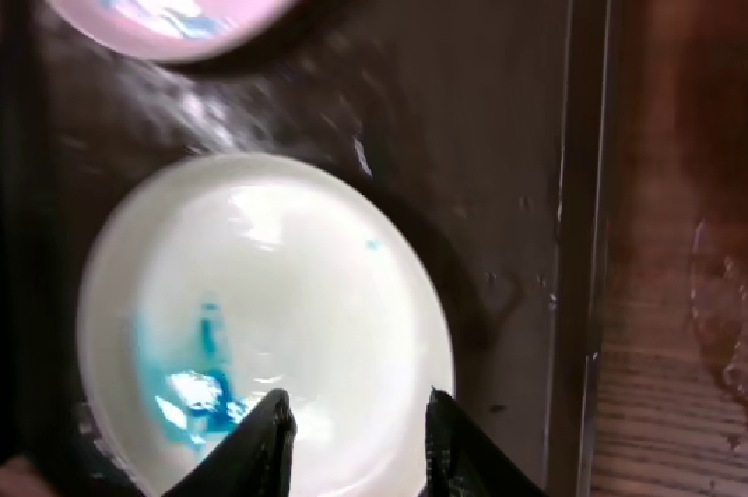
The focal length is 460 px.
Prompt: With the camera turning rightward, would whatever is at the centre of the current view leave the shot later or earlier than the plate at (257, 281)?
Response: Later

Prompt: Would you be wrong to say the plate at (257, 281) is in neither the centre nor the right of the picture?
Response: No

